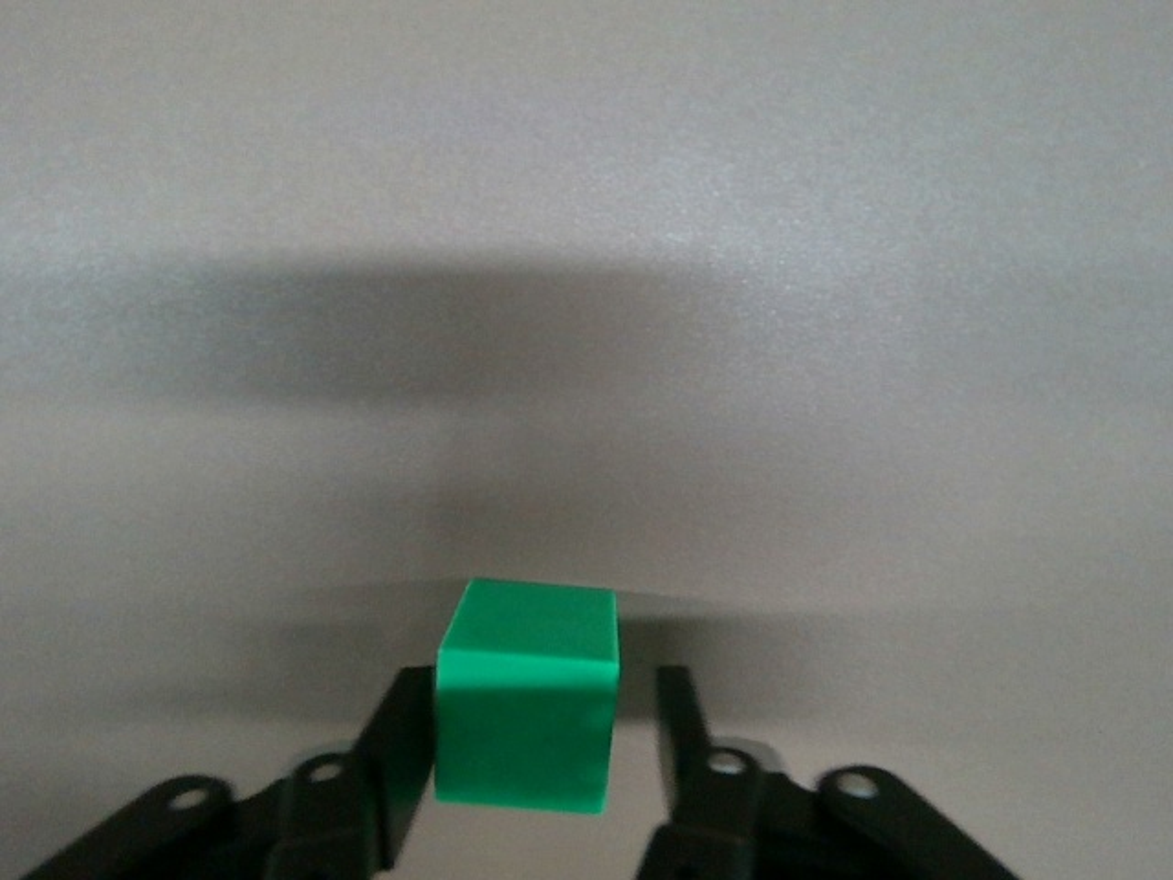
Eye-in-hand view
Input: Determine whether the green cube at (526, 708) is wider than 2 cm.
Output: Yes.
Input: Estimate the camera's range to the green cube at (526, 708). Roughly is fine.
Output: About 13 cm from the camera.
